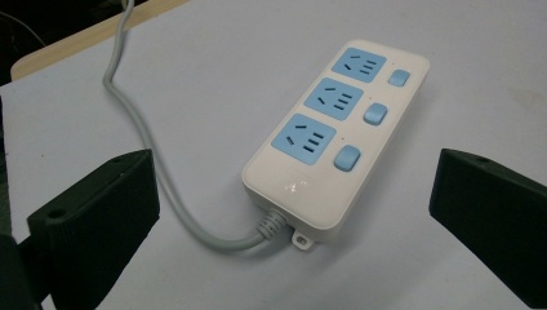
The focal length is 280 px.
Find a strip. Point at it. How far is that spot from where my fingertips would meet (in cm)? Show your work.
Where the fingertips would meet: pixel (297, 173), depth ≈ 11.4 cm
Strip: pixel (336, 136), depth ≈ 18.9 cm
Forward = object depth - fingertip depth = 18.9 - 11.4 = 7.5 cm
Right of the fingertips ≈ 3.3 cm
Down from the fingertips ≈ -2.0 cm
Straight-line distance = √(forward² + right² + down²) = √(7.5² + 3.3² + (-2.0)²) = 8.4 cm
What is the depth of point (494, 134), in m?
0.207
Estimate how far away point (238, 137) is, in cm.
23.8
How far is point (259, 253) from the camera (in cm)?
18.3
